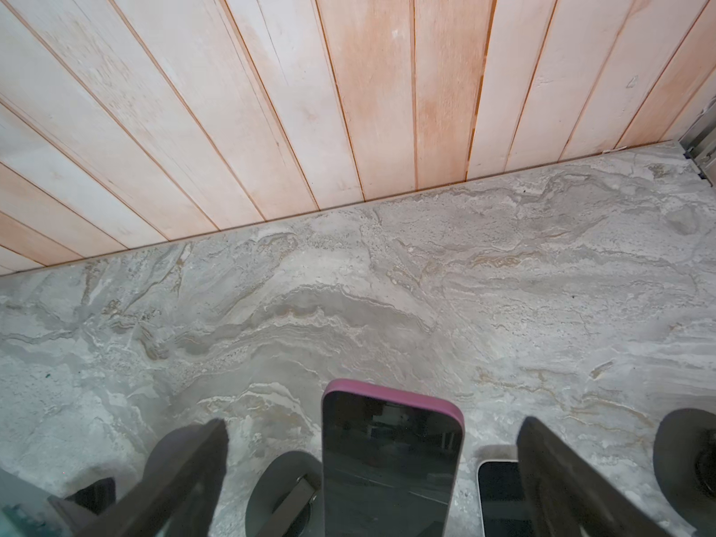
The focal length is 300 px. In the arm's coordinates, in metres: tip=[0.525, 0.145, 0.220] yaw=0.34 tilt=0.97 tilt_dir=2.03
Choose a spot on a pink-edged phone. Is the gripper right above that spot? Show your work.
Pink-edged phone: at (390, 433)
Going straight down, the gripper lands at: (389, 433)
Gap right in the picture: about 0.000 m
Gap up in the picture: about 0.001 m
Picture right, in the arm's axes = (cos(yaw), sin(yaw)) = (cos(0.34), sin(0.34)) = (0.943, 0.333)
Picture up, in the arm's axes = (-sin(yaw), cos(yaw)) = (-0.333, 0.943)
Move = gap right * picture right + gap up * picture up = 0.000 * (0.943, 0.333) + 0.001 * (-0.333, 0.943) = (0.000, 0.001) m
Target = tip + move = (0.525, 0.145) + (0.000, 0.001) = (0.525, 0.146) m
Length of the move = sqrt(0.000^2 + 0.001^2) = 0.001 m
Lined up (within 0.02 m)? 0.001 < 0.02, so yes
